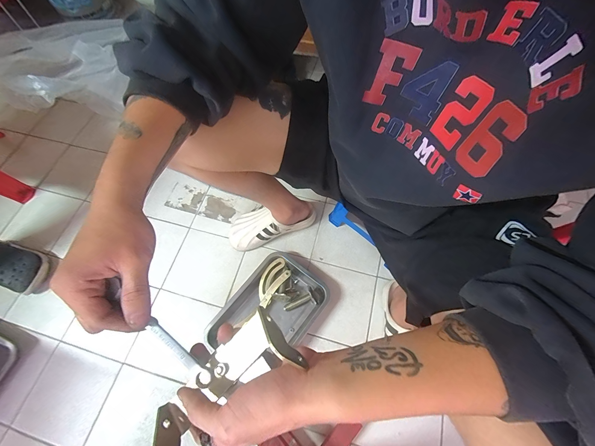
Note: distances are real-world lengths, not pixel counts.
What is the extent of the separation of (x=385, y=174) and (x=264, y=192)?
31.9 cm

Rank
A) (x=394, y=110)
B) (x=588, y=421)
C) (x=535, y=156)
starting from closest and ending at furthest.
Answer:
(x=588, y=421)
(x=535, y=156)
(x=394, y=110)

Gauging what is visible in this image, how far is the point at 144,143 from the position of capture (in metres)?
0.269

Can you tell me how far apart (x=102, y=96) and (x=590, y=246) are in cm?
133.9

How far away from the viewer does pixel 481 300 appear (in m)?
0.219

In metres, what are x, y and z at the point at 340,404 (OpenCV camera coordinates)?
(0.031, 0.130, 0.186)

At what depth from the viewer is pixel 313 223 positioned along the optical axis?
0.840 meters

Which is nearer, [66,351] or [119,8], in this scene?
[66,351]

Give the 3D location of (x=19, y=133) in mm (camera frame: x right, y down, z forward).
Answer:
(-1191, -384, 1116)

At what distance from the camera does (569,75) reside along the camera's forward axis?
15.9 cm

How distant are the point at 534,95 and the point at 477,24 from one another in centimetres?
6.5

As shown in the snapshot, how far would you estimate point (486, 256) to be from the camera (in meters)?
0.315

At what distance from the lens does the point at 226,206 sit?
886mm

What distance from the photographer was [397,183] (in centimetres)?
31.3

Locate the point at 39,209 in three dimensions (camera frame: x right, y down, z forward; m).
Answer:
(-0.964, -0.052, 0.973)

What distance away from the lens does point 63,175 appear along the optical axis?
106.9 cm

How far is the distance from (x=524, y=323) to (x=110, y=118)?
1472mm

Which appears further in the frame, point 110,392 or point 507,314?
point 110,392

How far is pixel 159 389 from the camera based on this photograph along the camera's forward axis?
67.9 centimetres

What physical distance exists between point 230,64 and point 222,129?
9.5cm

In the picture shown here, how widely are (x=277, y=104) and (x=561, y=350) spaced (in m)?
0.410

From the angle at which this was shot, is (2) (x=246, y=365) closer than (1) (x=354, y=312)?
Yes

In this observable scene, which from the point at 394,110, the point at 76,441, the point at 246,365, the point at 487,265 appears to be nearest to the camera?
the point at 246,365
